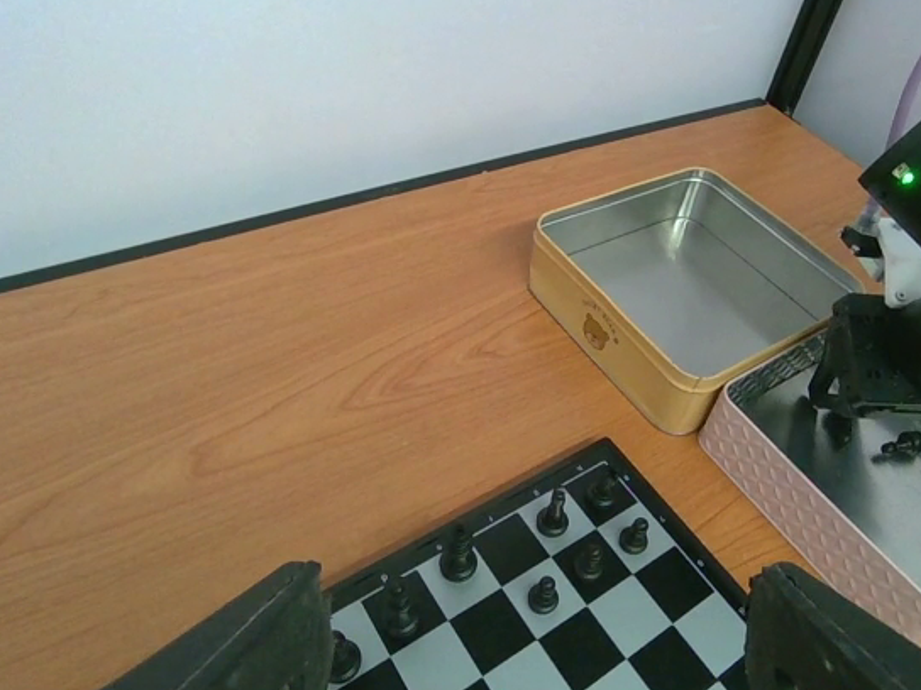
To reach the board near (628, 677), the hand has to go right.
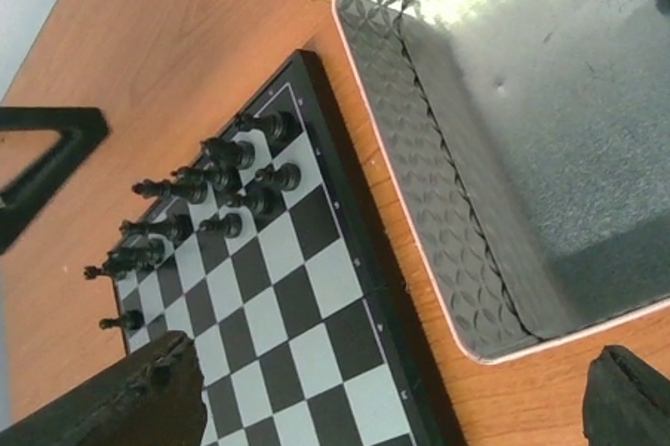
To reach the board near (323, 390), the hand has to go left.
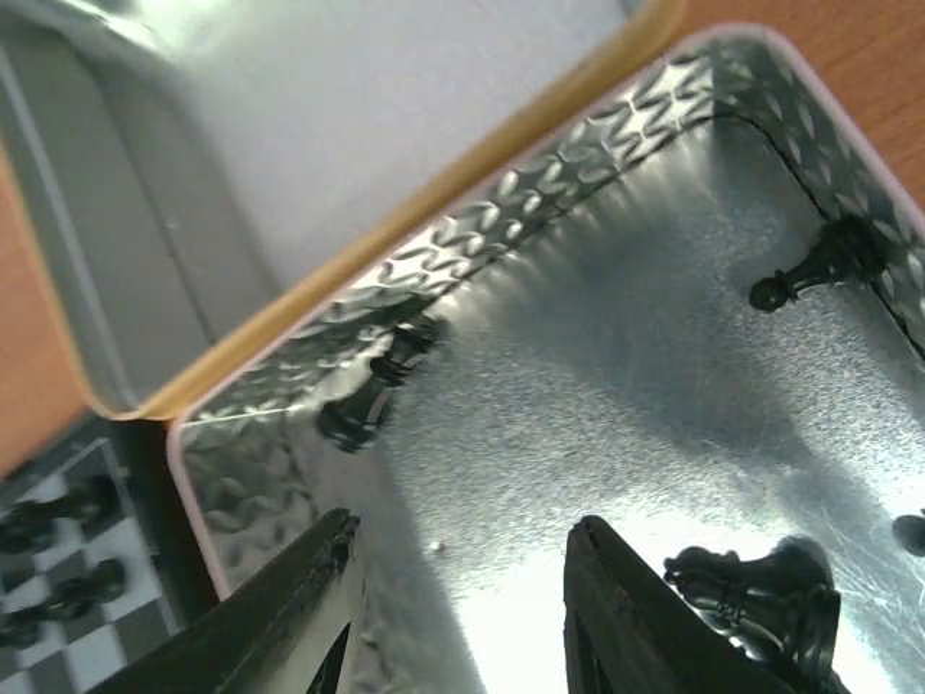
To reach the pawn near (351, 420), the hand has to go left.
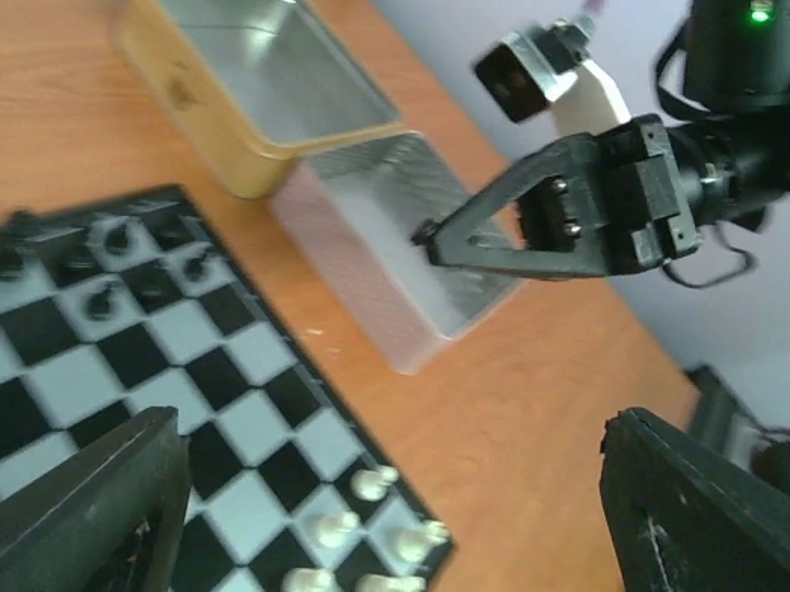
To reach the black pawn near (98, 305), the hand has to go left.
